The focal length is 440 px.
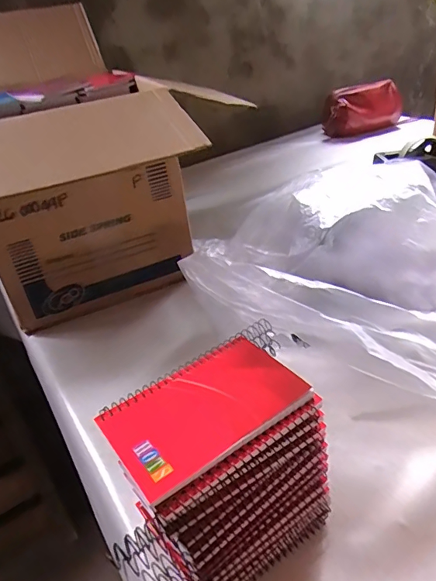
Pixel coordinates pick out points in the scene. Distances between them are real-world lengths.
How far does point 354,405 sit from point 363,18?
4.465ft

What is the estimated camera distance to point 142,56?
3.534 feet

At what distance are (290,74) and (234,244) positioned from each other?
100.0 cm

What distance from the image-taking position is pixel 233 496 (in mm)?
289

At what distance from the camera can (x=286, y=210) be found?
55.3cm

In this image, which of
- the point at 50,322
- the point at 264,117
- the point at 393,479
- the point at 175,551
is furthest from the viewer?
the point at 264,117

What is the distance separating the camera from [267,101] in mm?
1374

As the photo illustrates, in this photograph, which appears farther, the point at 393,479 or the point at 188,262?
the point at 188,262

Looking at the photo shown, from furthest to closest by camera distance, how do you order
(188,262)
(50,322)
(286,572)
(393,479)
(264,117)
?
(264,117)
(50,322)
(188,262)
(393,479)
(286,572)

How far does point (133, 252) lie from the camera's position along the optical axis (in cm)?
65.1

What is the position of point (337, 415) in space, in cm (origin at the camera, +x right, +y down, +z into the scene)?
(12.8, 13.4, 47.5)

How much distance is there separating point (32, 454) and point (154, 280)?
0.742m

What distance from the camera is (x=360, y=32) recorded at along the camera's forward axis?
1402mm

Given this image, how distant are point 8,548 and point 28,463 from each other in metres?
0.210

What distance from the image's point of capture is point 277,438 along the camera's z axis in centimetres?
29.6

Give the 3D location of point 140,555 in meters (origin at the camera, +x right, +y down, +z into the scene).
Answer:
(-0.045, 0.154, 0.258)

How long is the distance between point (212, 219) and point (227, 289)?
1.592ft

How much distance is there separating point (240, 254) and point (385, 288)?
0.182 m

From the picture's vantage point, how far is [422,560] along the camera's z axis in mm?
350

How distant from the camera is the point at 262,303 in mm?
466

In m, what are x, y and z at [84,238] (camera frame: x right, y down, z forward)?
(-0.182, -0.070, 0.604)

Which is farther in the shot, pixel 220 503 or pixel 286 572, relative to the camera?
pixel 286 572

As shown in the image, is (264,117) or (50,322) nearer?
(50,322)
